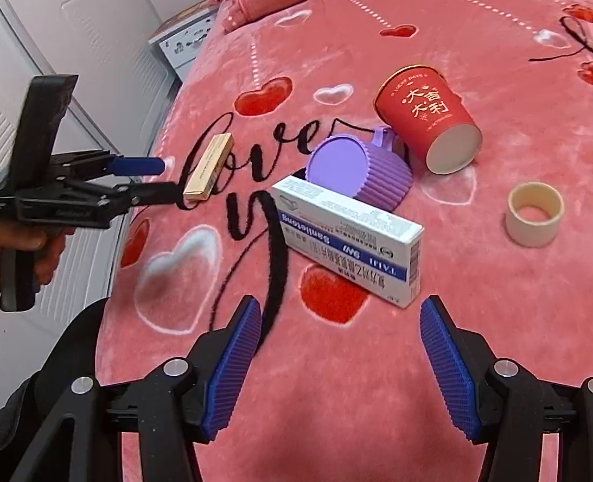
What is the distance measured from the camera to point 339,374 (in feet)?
0.651

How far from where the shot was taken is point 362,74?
1.246 ft

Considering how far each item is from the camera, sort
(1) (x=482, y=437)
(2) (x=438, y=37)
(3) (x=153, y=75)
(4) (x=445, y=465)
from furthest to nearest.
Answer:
(3) (x=153, y=75), (2) (x=438, y=37), (4) (x=445, y=465), (1) (x=482, y=437)

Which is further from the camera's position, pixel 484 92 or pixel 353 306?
pixel 484 92

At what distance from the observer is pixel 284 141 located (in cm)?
34.9

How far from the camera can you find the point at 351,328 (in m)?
0.213

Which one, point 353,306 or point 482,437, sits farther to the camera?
point 353,306

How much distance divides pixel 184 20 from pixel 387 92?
1594mm

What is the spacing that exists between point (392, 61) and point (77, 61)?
1188 millimetres

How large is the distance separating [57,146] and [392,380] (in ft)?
3.626

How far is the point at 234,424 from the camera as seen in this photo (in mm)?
201

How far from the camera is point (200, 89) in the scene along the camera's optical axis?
0.532 meters

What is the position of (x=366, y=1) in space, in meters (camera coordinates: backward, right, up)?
(-0.545, 0.130, 0.485)

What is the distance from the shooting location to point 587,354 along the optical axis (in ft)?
0.457

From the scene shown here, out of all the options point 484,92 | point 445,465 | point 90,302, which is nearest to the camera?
point 445,465

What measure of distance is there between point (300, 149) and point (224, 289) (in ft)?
0.523

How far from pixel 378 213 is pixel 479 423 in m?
0.142

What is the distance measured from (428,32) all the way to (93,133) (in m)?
1.110

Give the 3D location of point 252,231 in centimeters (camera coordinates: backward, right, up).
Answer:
(-29.7, -4.0, 0.8)

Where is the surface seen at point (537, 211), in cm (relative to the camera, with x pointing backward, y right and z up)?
(-19.9, 17.6, 1.9)

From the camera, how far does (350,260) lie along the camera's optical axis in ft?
0.703

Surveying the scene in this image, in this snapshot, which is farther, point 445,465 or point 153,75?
point 153,75

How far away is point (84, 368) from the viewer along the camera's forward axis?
0.289 m
